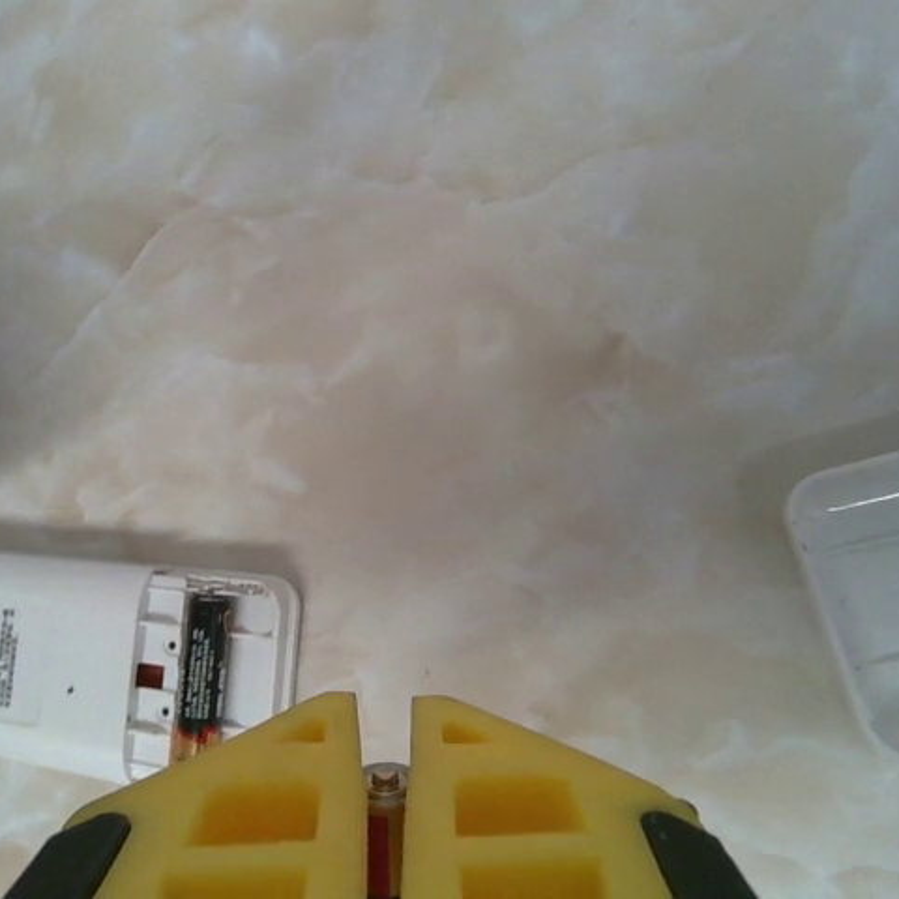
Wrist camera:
### Ignoring left-right and up-down, how far ahead of the fingers along the approach axis is the pale cover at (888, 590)?
Roughly 5.1 centimetres.

### Does the pale cover appear on the right-hand side relative to the gripper? (Y/N)
Y

